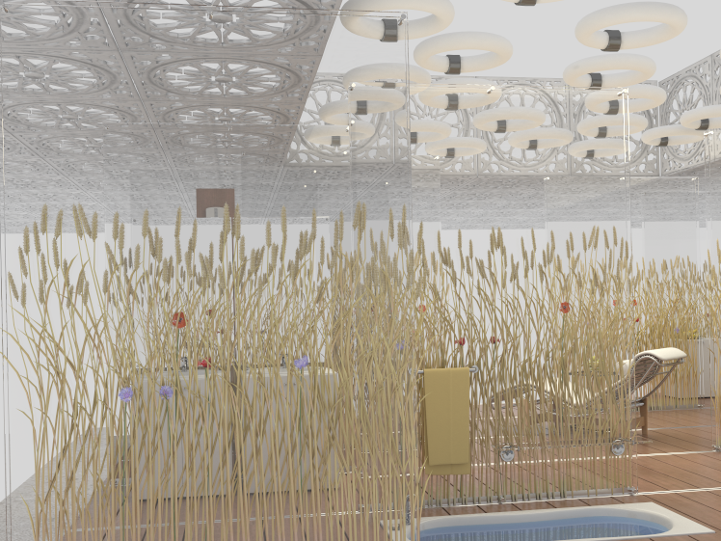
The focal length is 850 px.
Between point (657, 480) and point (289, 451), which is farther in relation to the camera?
point (657, 480)

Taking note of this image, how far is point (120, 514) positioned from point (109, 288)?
38.7 inches

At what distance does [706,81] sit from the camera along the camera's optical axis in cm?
988

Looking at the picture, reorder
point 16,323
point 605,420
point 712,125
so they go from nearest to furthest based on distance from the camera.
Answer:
point 16,323
point 605,420
point 712,125

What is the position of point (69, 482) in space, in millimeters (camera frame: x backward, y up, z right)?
(-3683, -914, -1252)

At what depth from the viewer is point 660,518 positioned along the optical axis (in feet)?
15.9

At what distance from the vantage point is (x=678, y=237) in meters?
9.51

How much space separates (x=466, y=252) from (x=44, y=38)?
8.78ft

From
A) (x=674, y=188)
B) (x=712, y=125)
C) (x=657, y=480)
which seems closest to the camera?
(x=657, y=480)

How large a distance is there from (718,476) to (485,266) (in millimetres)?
2331

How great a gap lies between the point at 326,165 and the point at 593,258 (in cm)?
225

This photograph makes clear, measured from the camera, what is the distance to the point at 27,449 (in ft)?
12.0

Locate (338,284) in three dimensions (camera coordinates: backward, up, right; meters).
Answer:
(-3.89, -0.06, -0.10)

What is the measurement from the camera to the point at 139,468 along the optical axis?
373 centimetres

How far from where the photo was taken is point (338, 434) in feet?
12.7

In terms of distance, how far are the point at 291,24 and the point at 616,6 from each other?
8.16 feet

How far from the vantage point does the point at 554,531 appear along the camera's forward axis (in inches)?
187

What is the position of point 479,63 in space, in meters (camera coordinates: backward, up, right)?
(-6.41, 1.54, 0.89)

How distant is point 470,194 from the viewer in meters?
5.29

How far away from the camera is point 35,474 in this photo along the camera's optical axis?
12.0ft

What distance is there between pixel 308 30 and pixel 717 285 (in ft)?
14.6

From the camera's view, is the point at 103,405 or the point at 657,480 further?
the point at 657,480
